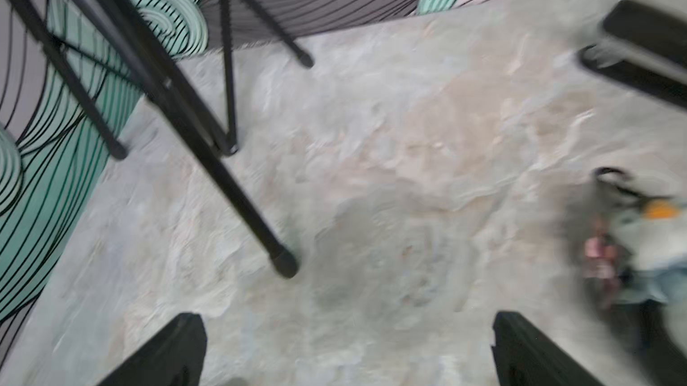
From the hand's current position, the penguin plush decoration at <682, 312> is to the right.
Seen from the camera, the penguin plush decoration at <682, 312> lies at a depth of 192 millimetres.
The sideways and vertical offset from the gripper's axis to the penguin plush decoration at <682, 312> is 215 millimetres right and 82 millimetres down.
